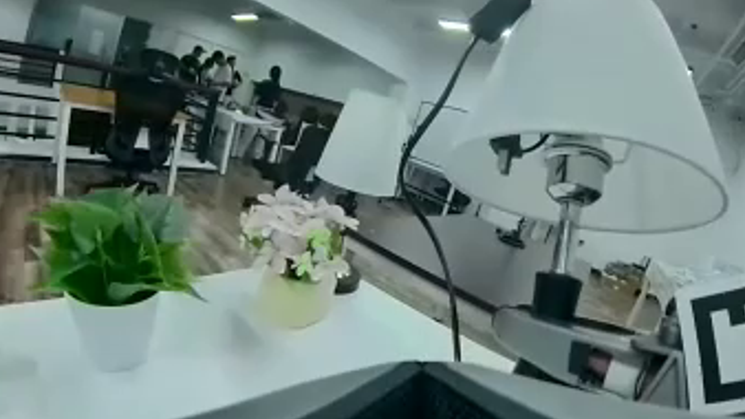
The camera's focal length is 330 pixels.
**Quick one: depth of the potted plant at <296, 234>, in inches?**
about 16.3 in

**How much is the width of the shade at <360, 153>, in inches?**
about 4.9 in

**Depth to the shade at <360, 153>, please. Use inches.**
about 22.1 in

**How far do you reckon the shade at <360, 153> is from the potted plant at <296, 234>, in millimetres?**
about 201 mm

